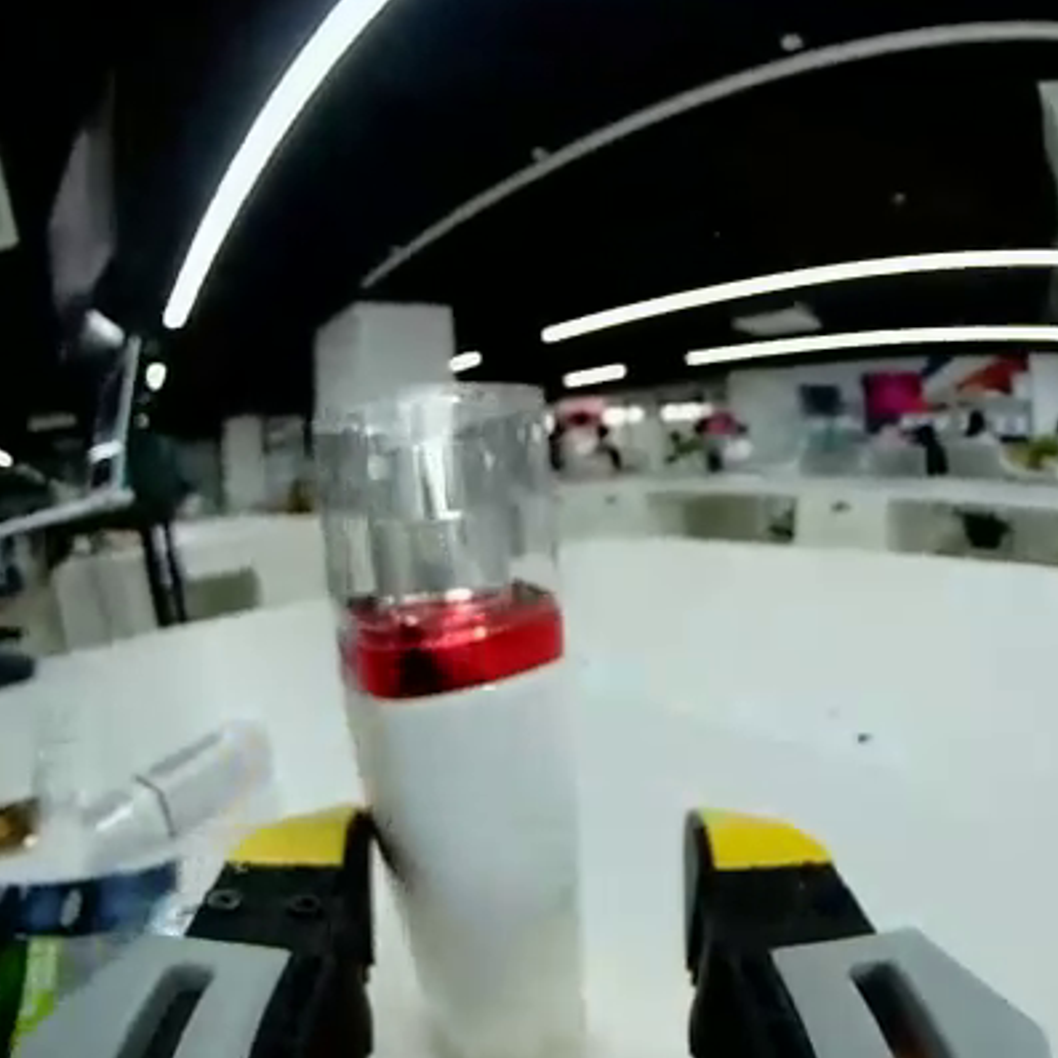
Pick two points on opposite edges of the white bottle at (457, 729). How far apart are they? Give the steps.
Physical size ≈ 3.8 cm
Endpoints: (353, 740), (565, 719)
Size in the image = √((565 − 353)² + (740 − 719)²) = 213 px
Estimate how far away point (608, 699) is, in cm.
36.9
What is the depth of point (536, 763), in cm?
9.2
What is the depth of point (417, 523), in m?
0.084
